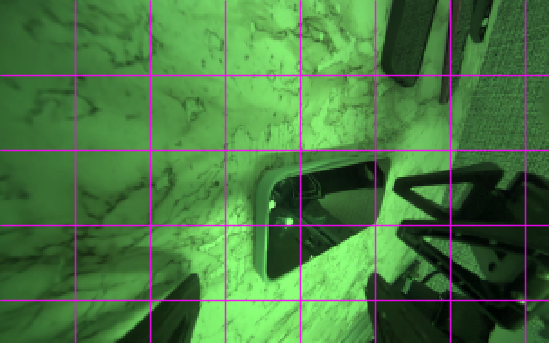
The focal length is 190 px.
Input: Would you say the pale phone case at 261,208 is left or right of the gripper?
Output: Left.
